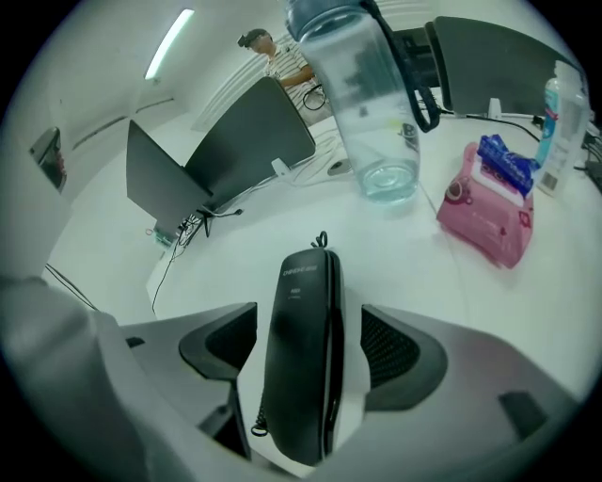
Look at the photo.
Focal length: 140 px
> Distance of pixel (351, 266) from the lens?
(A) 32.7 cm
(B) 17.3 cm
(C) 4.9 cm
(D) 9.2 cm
(B)
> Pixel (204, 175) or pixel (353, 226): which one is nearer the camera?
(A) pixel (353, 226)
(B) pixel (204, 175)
(A)
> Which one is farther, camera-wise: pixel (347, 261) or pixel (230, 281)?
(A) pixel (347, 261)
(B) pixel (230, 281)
(B)
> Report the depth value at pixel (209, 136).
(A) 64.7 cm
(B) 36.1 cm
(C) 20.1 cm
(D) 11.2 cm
(B)
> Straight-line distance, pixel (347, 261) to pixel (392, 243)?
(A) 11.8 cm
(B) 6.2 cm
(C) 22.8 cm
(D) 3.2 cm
(B)
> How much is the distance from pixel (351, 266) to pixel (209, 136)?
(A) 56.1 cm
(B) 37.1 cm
(A)
